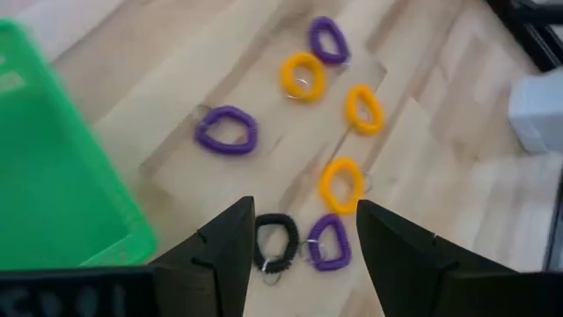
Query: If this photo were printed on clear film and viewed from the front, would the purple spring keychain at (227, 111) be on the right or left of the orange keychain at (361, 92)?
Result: Left.
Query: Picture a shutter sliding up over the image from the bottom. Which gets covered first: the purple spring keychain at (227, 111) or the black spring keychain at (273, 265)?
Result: The black spring keychain.
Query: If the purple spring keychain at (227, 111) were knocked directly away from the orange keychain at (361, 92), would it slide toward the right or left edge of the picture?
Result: Left.
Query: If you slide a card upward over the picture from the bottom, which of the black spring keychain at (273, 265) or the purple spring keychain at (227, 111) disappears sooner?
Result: The black spring keychain.
